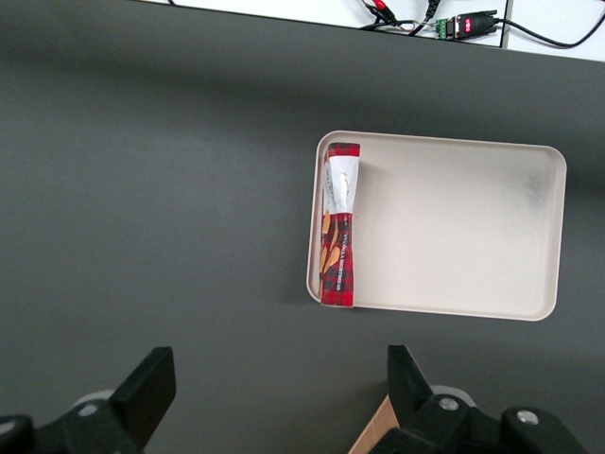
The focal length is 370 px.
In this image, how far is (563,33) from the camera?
1.837 ft

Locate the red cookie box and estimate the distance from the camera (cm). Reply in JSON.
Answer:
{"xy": [339, 228], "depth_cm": 47.0}

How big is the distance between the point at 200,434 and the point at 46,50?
660 millimetres

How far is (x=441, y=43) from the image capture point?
1.845ft

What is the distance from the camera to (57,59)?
583mm

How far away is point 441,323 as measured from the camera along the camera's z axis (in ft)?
1.847

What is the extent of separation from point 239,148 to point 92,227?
0.268 m

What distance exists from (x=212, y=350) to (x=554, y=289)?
0.536m

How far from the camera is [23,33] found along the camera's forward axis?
58.5cm

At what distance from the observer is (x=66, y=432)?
9.5 cm

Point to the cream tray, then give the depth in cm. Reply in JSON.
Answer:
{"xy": [454, 228], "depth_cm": 56.1}

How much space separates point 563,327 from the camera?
1.823 ft

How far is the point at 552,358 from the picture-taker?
1.826ft

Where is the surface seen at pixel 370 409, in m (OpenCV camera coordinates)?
(0.100, 0.275, 0.568)

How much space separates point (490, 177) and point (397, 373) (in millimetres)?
515

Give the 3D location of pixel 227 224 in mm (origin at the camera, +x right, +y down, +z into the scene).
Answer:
(-122, -11, 575)
